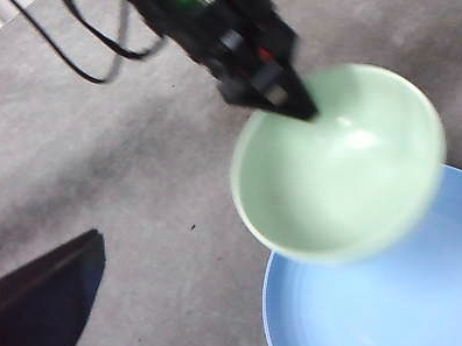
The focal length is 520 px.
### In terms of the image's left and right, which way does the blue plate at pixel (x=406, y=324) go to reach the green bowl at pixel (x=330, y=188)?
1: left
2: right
1

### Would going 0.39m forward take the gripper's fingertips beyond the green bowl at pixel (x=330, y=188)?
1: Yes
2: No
1

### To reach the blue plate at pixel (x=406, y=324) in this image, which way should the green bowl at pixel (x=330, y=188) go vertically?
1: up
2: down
2

